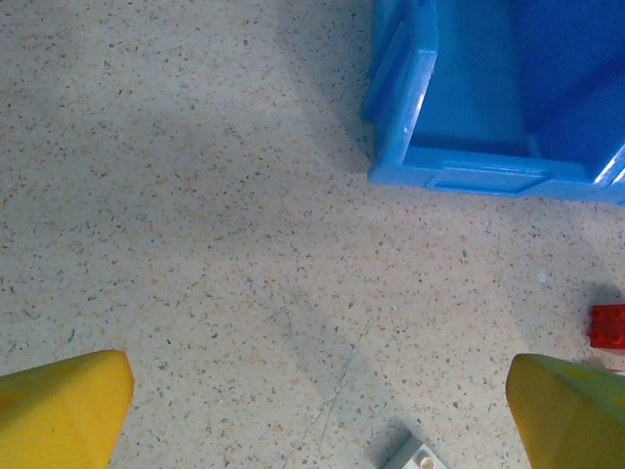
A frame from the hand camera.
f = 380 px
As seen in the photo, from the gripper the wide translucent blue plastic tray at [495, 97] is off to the right.
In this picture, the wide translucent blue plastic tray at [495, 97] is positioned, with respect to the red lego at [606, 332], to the left.
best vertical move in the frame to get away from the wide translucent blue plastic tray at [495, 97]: down
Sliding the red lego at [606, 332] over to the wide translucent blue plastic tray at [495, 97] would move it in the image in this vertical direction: up.
